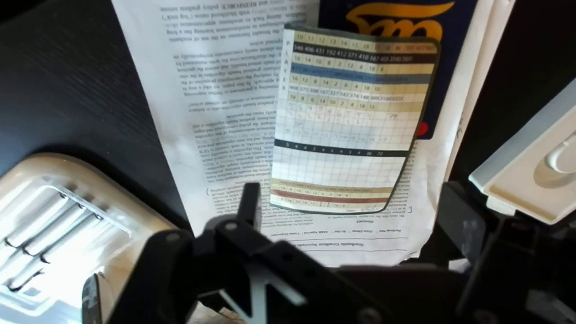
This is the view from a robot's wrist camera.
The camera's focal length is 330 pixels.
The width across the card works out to 9.8 cm.
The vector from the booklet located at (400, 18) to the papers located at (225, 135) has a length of 13.8 cm.
